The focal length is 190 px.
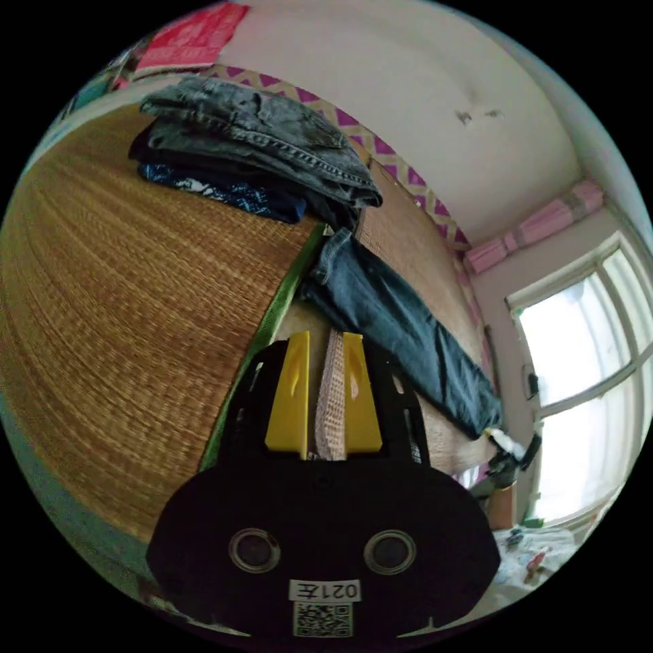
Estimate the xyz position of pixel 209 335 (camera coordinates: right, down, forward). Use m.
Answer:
(-0.109, 0.002, 0.153)

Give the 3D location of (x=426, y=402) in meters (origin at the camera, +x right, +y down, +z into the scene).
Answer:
(0.207, 0.150, 0.365)

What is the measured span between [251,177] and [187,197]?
9.4cm

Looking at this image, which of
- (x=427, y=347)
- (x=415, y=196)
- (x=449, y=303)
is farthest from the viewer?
(x=415, y=196)

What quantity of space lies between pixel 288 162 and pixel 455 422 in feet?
2.197

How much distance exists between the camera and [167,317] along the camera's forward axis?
13.2cm

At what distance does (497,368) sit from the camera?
47.61 inches

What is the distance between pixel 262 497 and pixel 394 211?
3.206 feet

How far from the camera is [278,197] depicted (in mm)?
222

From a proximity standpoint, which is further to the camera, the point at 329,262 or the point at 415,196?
the point at 415,196

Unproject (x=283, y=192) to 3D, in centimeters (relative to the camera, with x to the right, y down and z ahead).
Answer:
(-6.6, -20.2, 22.8)

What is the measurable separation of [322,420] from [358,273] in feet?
0.818

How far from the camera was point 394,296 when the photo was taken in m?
0.387

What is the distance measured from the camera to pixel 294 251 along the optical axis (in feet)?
0.838

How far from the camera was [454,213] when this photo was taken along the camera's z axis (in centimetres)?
155.7

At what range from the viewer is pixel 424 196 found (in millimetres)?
1497

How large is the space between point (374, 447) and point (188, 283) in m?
0.200

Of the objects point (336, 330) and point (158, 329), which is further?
point (336, 330)

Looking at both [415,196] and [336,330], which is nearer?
[336,330]

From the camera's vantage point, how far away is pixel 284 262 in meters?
0.238

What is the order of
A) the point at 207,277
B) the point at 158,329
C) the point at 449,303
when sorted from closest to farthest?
the point at 158,329 → the point at 207,277 → the point at 449,303

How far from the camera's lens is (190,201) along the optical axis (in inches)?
6.92

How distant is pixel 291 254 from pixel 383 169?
70.48 inches
